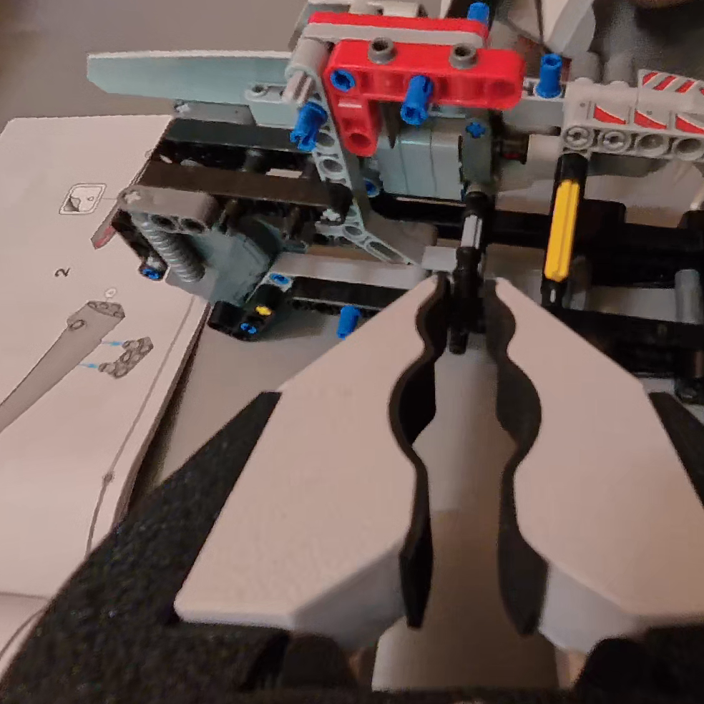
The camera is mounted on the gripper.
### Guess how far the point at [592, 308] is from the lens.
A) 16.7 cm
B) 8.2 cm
A

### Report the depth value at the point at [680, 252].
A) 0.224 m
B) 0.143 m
B

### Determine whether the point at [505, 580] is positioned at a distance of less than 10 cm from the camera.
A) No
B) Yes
B

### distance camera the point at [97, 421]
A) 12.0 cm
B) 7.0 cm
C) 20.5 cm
C

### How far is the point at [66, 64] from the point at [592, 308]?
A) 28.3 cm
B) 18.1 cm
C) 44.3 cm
A

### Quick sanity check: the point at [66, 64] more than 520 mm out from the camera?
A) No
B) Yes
A

